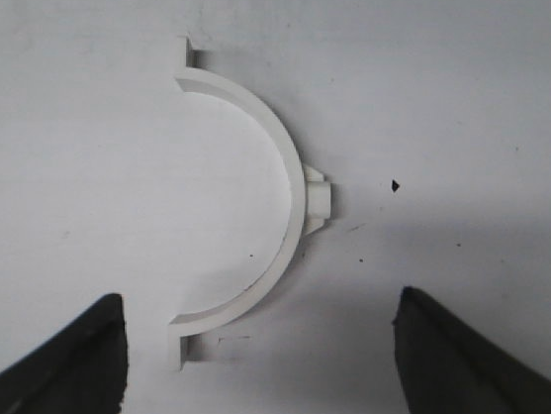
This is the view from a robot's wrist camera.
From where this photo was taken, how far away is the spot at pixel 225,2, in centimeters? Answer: 24.7
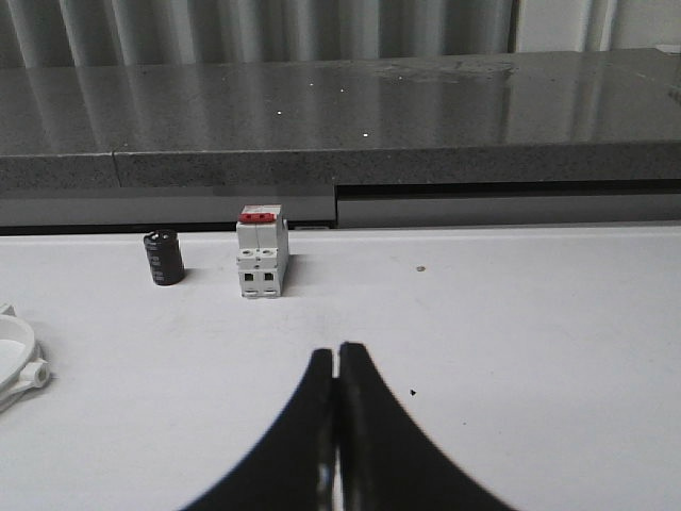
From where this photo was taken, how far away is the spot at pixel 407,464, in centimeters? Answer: 7.0
